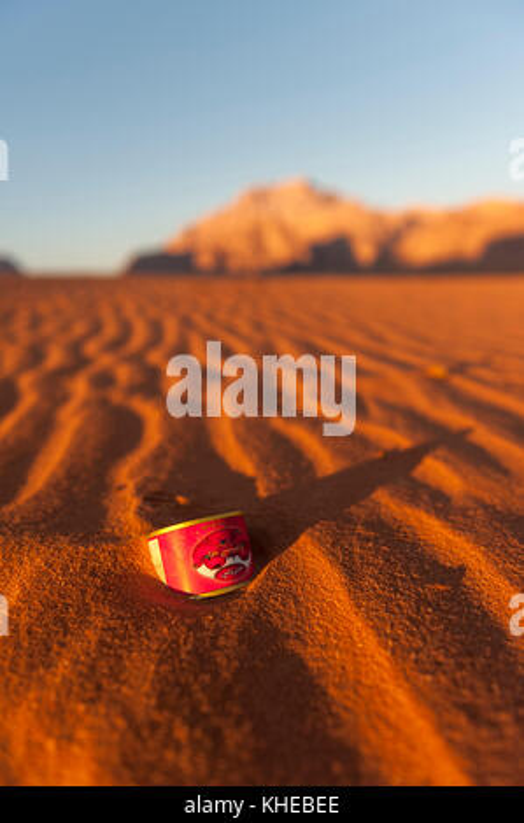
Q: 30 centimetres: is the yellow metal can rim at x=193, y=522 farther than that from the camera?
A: yep
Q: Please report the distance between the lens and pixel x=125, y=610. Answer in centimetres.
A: 48.5 centimetres
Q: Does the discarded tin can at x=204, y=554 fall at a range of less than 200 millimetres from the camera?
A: nope
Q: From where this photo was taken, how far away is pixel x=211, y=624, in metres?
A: 0.471 metres
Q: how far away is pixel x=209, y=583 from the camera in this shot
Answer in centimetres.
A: 50.0 centimetres
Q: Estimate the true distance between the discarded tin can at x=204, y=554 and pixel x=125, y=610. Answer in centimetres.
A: 7.0 centimetres
